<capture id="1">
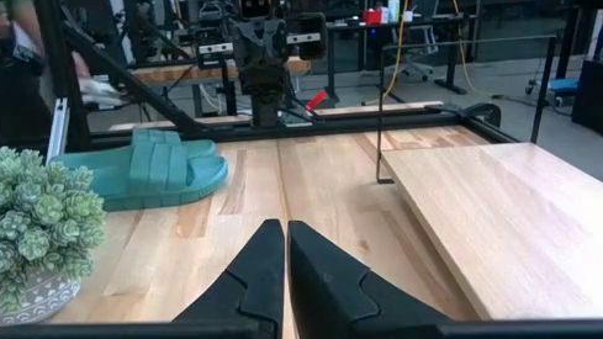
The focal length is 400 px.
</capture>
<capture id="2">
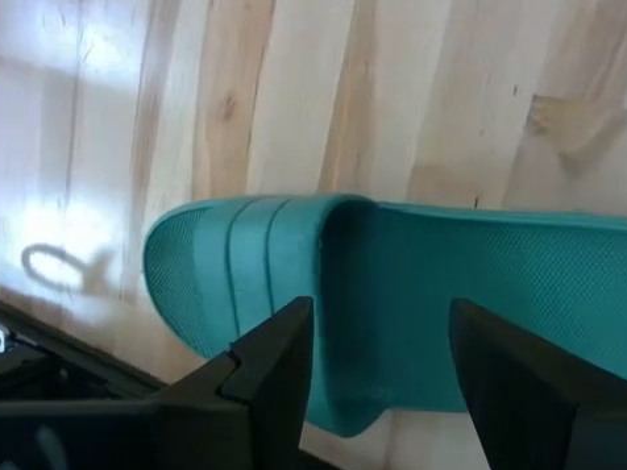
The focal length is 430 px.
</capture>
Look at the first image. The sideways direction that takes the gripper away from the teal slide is right.
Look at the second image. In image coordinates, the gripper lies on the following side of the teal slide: left.
